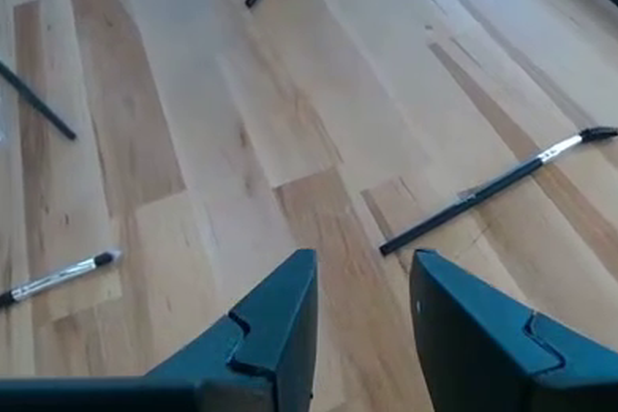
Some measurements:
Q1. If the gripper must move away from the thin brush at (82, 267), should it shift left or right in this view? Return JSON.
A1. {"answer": "right"}

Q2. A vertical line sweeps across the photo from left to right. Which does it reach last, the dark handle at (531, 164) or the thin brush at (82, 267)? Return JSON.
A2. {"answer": "the dark handle"}

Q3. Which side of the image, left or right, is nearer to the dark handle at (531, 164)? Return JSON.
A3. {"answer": "right"}

